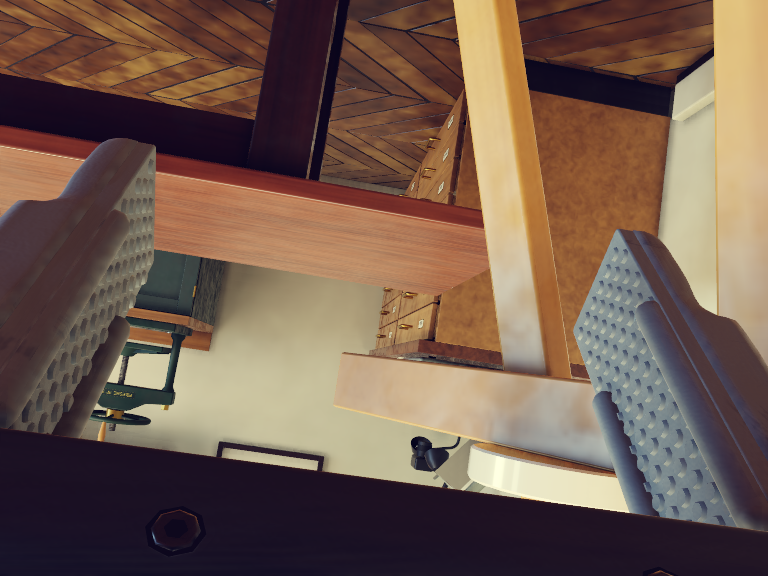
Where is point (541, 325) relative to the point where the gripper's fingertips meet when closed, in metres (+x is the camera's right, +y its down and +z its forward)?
(0.098, 0.033, 0.292)

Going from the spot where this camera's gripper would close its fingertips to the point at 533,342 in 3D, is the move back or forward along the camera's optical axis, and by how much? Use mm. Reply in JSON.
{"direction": "forward", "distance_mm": 296}

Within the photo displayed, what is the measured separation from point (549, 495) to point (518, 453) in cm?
3.9

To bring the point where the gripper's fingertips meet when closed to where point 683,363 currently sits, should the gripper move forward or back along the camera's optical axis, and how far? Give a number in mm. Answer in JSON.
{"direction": "back", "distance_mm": 39}

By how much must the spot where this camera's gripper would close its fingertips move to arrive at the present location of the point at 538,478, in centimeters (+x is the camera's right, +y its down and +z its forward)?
(6.9, 9.3, 16.4)

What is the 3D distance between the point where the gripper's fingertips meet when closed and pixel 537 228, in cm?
32.2

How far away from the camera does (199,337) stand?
137.24 inches

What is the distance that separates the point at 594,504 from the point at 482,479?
0.052 meters

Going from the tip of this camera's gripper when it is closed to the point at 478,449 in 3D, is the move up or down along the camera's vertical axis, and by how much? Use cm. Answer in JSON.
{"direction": "down", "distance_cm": 8.8}

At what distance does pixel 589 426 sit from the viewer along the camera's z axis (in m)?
0.337

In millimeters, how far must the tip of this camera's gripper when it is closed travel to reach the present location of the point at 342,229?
989

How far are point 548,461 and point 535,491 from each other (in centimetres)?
2.0

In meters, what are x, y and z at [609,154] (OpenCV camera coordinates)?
(0.647, -0.383, 2.059)

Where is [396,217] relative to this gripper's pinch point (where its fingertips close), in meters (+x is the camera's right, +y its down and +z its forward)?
(0.018, -0.088, 0.839)

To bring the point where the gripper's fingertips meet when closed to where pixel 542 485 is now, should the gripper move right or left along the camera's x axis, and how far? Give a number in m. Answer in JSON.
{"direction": "right", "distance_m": 0.070}

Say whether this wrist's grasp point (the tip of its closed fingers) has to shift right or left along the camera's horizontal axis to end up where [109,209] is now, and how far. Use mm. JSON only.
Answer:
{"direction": "left", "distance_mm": 44}

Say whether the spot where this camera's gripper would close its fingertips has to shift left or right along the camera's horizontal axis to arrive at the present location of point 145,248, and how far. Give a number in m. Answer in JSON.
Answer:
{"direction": "left", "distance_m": 0.047}

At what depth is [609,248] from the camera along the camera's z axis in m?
0.152

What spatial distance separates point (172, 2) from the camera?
205.6 centimetres

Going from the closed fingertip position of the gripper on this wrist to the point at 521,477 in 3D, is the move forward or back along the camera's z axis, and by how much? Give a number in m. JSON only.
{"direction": "forward", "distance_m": 0.168}
